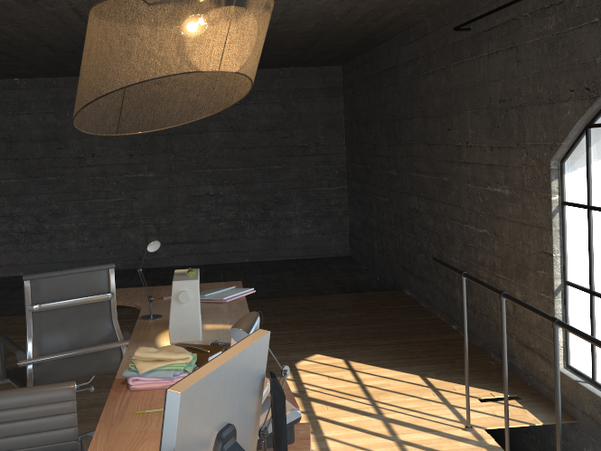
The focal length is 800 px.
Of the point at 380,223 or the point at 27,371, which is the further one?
the point at 380,223

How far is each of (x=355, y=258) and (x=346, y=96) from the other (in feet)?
7.07

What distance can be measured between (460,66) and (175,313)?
3385 mm

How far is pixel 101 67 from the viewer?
155 centimetres

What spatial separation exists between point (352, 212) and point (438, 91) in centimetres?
434

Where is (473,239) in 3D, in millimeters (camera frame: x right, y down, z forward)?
(1251, 95, 5851)

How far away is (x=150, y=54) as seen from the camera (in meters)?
1.51

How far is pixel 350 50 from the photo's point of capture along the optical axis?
8800 millimetres

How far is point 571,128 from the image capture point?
4.18 m

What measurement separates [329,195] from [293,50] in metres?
2.85

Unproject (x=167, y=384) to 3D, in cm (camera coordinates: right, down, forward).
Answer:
(-46, 54, 276)

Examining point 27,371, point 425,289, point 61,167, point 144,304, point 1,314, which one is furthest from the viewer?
point 61,167

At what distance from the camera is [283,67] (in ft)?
34.5

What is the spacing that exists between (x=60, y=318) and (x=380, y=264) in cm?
575

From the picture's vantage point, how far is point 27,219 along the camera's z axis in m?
10.5

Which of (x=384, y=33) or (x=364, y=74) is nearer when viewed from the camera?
(x=384, y=33)

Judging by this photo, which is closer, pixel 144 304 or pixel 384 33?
pixel 144 304

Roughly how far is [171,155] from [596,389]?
290 inches

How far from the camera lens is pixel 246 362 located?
1789 millimetres

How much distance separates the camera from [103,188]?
1053 centimetres

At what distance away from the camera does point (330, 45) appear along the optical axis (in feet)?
27.1

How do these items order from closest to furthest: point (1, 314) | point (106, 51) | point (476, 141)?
point (106, 51)
point (476, 141)
point (1, 314)

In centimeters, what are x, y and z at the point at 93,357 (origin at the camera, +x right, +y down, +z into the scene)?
(-98, 62, 378)
